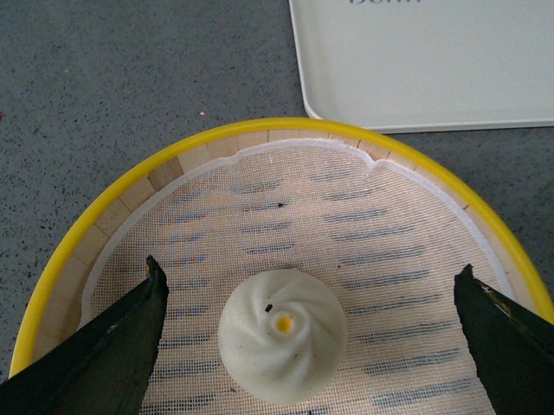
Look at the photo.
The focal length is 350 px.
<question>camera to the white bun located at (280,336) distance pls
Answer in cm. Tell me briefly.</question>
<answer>The camera is 13.6 centimetres from the white bun located at (280,336).</answer>
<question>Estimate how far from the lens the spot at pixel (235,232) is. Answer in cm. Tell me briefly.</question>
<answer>I'd say 19.6 centimetres.</answer>
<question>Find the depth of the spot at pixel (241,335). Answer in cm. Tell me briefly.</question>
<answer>It's roughly 14.1 centimetres from the lens.</answer>
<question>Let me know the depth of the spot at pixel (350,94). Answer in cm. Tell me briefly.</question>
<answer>I'd estimate 29.0 centimetres.</answer>
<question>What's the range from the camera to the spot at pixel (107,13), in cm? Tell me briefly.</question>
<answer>The spot at pixel (107,13) sits about 34.7 centimetres away.</answer>
